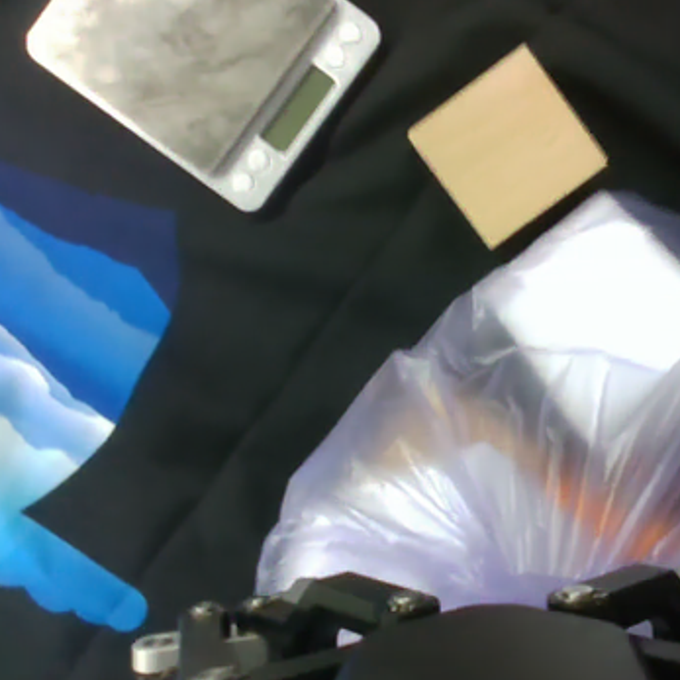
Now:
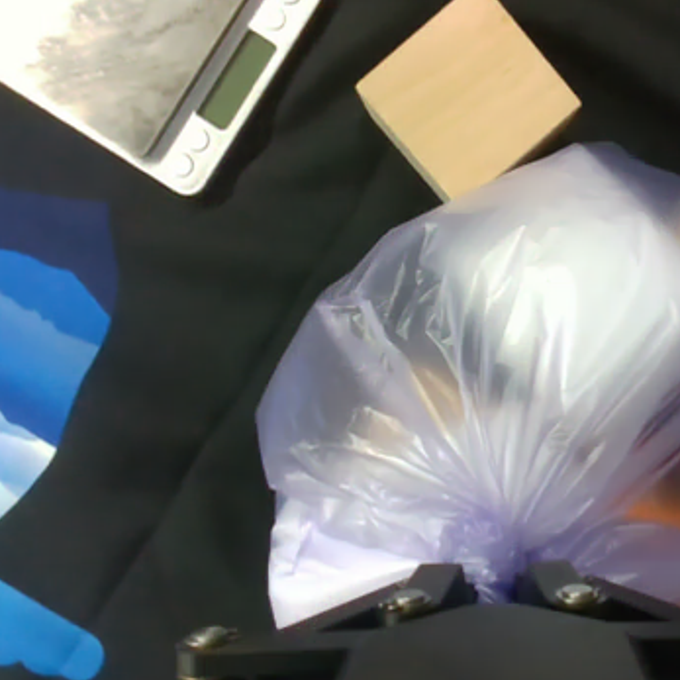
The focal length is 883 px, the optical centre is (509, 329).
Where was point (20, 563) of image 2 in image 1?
[77, 523]
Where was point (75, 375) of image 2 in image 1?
[137, 362]
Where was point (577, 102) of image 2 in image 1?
[604, 162]
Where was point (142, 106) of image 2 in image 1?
[211, 129]
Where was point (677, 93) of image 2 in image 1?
out of view
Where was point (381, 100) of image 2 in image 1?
[429, 148]
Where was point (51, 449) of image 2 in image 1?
[110, 426]
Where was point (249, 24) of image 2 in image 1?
[313, 60]
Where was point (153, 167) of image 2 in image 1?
[218, 184]
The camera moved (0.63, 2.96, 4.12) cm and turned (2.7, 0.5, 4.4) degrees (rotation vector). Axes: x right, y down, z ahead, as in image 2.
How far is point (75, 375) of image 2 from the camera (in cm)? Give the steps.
In image 1: (137, 362)
Lens distortion: small
Corrected for the turn = (137, 362) rotated by (-2.7, -0.5, -4.4) degrees = (132, 433)
Disparity in y = 433 - 375 = 58 px
Pixels from centre = 433 - 329 = 104 px
Depth = (focal length * move down - pixels from centre * move ahead) / disparity = (883 * 2.96 - 104 * 4.12) / 58 = (2613.68 - 428.48) / 58 = 2185.2 / 58 = 37.7 cm
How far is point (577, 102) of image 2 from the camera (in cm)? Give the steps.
In image 1: (604, 162)
Lens distortion: small
Corrected for the turn = (604, 162) rotated by (-2.7, -0.5, -4.4) degrees = (584, 198)
Disparity in y = 198 - 102 = 96 px
Pixels from centre = 198 - 329 = -131 px
Depth = (focal length * move down - pixels from centre * move ahead) / disparity = (883 * 2.96 - (-131) * 4.12) / 96 = (2613.68 - (-539.72)) / 96 = 3153.4 / 96 = 32.8 cm
